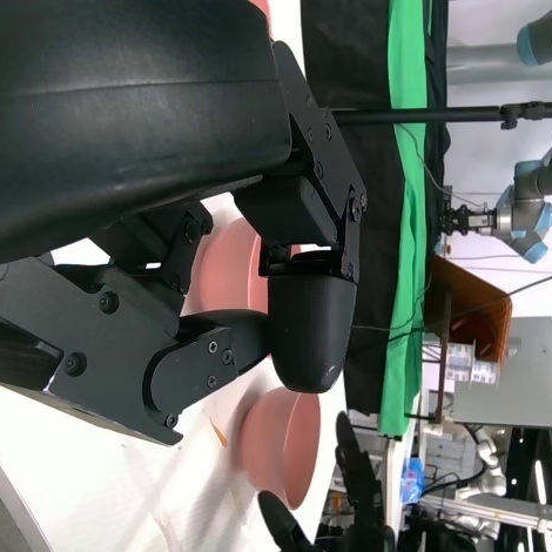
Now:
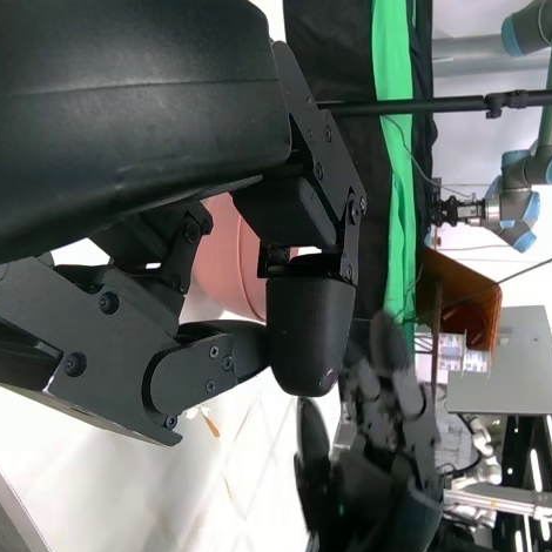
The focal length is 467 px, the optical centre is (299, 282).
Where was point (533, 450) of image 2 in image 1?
[538, 462]
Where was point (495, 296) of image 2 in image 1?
[505, 307]
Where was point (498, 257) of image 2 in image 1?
[508, 267]
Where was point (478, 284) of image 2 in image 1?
[488, 295]
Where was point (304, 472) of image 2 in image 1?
moved
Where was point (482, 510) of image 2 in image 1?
[485, 521]
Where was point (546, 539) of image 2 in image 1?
out of view
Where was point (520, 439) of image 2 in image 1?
[525, 450]
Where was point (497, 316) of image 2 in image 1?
[506, 327]
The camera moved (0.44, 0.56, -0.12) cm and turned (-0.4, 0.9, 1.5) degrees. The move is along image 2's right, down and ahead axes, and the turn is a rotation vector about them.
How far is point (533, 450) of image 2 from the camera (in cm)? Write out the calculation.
In image 1: (538, 462)
Lens distortion: small
With the camera's turn undone = (538, 462) rotated by (0.4, -0.9, -1.5) degrees = (533, 451)
Disparity in y = 451 - 450 = 1 px, too small to triangulate
Depth by eye ≈ 461.2 cm
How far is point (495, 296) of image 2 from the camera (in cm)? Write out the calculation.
In image 1: (505, 307)
Lens distortion: small
With the camera's turn undone = (505, 307) rotated by (0.4, -0.9, -1.5) degrees = (497, 298)
Disparity in x = 497 - 495 = 2 px, too small to triangulate
Depth by eye ≈ 113.4 cm
